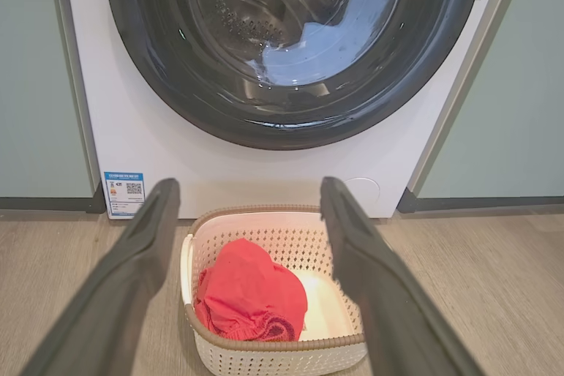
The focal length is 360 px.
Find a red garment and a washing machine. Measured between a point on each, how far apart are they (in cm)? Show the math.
Red garment: pixel (251, 303), depth ≈ 48.3 cm
Washing machine: pixel (277, 9), depth ≈ 52.2 cm
Difference across the image ≈ 41.2 cm
Depth difference = 52.2 - 48.3 = 3.9 cm
Total distance = √(difference across the image² + depth difference²) = √(41.2² + 3.9²) = 41.4 cm
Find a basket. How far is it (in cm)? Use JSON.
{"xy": [283, 228], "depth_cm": 62.4}
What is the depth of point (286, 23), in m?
0.534
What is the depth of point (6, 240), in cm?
68.0
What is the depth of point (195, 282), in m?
0.516
